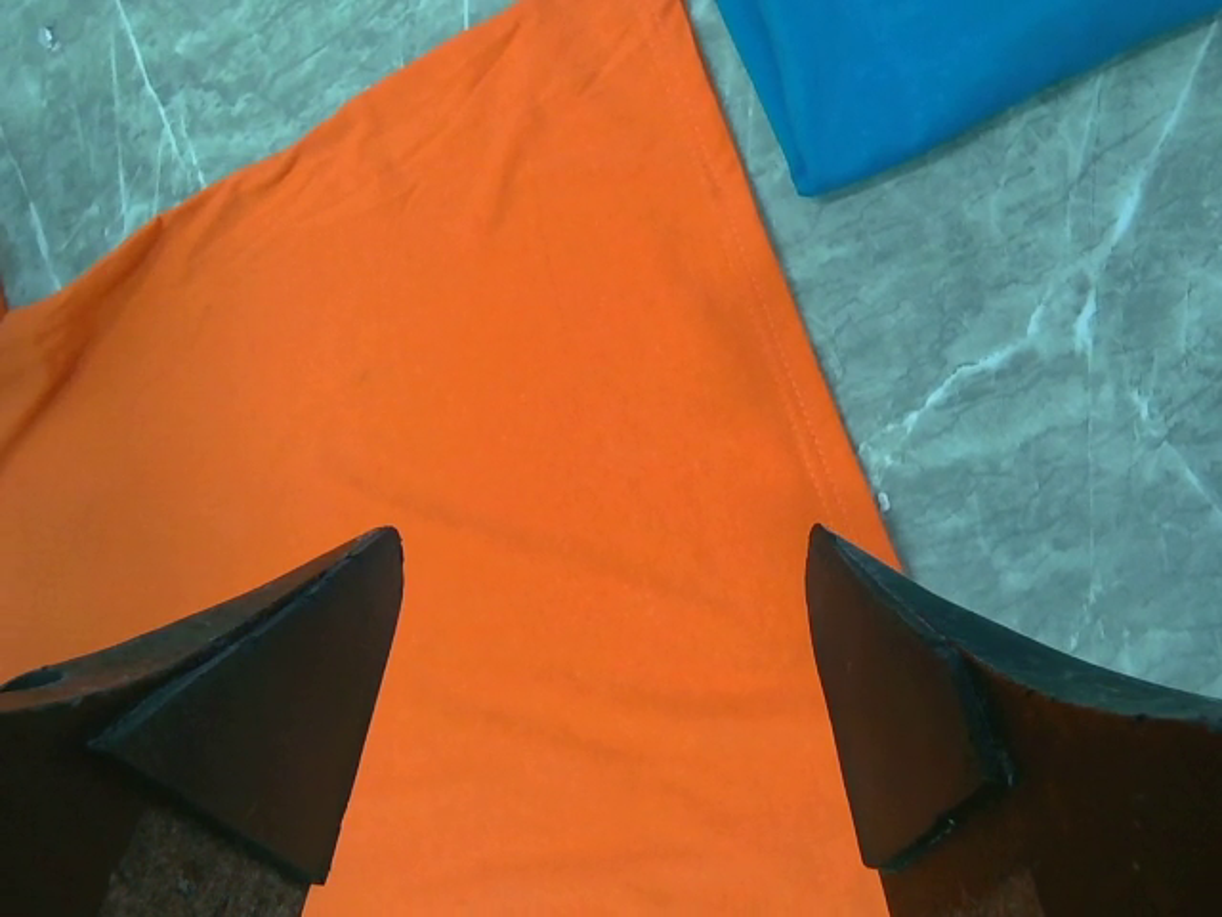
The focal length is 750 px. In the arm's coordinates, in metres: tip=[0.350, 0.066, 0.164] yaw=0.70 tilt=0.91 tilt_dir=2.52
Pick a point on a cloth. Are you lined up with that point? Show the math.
Cloth: pixel (485, 323)
Going straight down, the gripper lands at: (734, 500)
Gap right in the picture ≈ -0.106 m
Gap up in the picture ≈ 0.074 m
Picture right, in the arm's axes = (cos(yaw), sin(yaw)) = (cos(0.70), sin(0.70)) = (0.765, 0.644)
Picture up, in the arm's axes = (-sin(yaw), cos(yaw)) = (-0.644, 0.765)
Move = gap right * picture right + gap up * picture up = -0.106 * (0.765, 0.644) + 0.074 * (-0.644, 0.765) = (-0.129, -0.012) m
Goal = tip + move = (0.350, 0.066) + (-0.129, -0.012) = (0.221, 0.054) m
Distance to move = sqrt((-0.129)^2 + (-0.012)^2) = 0.130 m
Lined up (within 0.02 m)? 0.130 >= 0.02, so no
